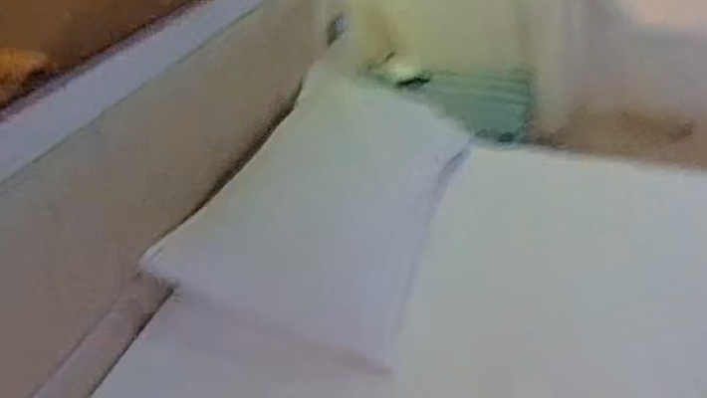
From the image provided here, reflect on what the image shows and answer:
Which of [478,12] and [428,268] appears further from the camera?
[478,12]

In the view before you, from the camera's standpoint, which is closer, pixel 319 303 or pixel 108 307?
pixel 108 307

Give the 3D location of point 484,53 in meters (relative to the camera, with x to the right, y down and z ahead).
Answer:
(0.472, -0.526, 2.404)

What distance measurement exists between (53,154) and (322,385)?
1.716ft

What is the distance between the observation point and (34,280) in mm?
882

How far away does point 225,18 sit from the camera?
1.402 metres

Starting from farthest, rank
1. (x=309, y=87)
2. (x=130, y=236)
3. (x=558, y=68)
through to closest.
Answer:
(x=558, y=68), (x=309, y=87), (x=130, y=236)

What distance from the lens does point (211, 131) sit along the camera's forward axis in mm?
1335

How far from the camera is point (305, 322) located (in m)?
1.110

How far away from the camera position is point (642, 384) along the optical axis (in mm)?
1094

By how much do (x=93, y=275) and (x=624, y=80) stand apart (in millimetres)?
1928

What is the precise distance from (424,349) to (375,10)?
5.538 feet

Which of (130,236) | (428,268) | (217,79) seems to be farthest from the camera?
(217,79)

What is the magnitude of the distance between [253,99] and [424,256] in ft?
1.709

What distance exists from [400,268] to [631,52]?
149.5 centimetres

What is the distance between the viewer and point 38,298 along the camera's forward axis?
886 millimetres

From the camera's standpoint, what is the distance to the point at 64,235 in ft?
3.064

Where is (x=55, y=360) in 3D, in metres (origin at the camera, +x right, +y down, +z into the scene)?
(-0.408, 0.221, 0.911)

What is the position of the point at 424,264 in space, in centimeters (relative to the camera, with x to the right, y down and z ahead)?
(13.2, 12.1, 123.7)

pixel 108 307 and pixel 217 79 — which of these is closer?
pixel 108 307

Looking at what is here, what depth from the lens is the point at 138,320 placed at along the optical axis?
1046mm

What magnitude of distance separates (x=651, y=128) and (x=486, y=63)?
0.607 metres

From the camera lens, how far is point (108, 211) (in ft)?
3.336
